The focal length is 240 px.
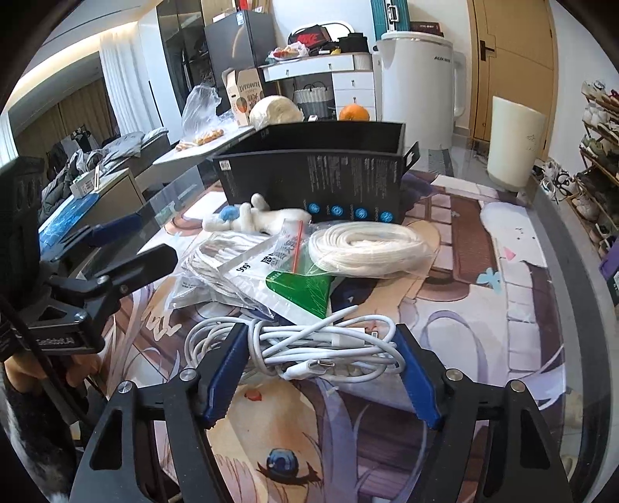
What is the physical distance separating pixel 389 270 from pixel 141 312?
21.6 centimetres

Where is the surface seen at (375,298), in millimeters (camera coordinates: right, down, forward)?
(38, 21, 160)

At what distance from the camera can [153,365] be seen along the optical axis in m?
0.135

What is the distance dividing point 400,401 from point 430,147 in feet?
1.344

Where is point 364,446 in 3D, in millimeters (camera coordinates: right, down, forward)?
(22, 92, 96)

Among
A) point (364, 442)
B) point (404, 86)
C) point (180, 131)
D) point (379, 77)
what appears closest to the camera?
point (364, 442)

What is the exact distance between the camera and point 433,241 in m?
0.191

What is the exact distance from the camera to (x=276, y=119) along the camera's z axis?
0.460 metres

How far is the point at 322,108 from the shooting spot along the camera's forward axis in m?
1.774

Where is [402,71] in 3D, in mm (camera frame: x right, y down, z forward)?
(136, -327, 275)

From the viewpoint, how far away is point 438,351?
127 millimetres

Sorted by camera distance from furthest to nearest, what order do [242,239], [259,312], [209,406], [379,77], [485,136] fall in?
[485,136]
[379,77]
[242,239]
[259,312]
[209,406]

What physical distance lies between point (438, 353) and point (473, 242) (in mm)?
118

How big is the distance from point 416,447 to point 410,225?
18.1cm

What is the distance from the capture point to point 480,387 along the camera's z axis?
6.6 cm

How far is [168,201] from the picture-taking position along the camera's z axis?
331 millimetres

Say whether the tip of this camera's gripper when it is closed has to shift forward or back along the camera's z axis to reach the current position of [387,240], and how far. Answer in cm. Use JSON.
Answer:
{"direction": "forward", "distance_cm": 3.5}

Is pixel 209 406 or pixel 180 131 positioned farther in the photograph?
pixel 180 131

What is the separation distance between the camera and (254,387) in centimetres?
12.5

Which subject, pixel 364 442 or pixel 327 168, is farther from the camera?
pixel 327 168

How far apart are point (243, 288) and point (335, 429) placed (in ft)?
0.313

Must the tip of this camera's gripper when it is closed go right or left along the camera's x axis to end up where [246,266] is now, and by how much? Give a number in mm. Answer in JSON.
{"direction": "left", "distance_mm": 49}

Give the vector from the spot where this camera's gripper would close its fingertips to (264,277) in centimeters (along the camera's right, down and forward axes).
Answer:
(-3.4, -3.1, 0.6)

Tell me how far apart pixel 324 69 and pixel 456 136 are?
1.666 meters

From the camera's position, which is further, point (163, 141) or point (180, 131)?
point (180, 131)

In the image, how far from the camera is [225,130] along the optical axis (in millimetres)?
1046

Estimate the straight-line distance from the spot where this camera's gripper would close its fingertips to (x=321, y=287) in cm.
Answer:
2.6
